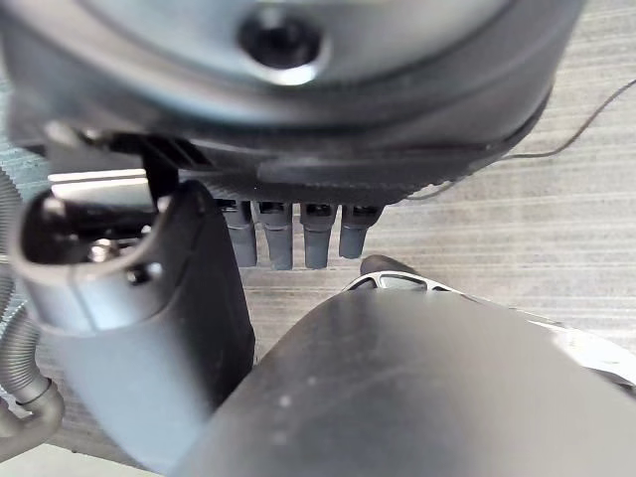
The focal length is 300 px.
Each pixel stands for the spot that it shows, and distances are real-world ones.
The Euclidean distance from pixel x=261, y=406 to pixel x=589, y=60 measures 73.6 centimeters.
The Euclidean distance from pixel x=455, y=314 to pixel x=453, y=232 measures 53.6 centimeters.
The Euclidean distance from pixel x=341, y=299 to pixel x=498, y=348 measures 4.8 centimeters.
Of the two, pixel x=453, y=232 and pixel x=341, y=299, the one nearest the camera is pixel x=341, y=299.
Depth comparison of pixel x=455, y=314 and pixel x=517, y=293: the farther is pixel x=517, y=293.
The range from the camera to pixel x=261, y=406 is 5.6 centimeters.
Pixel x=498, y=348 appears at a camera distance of 7.7 centimeters.
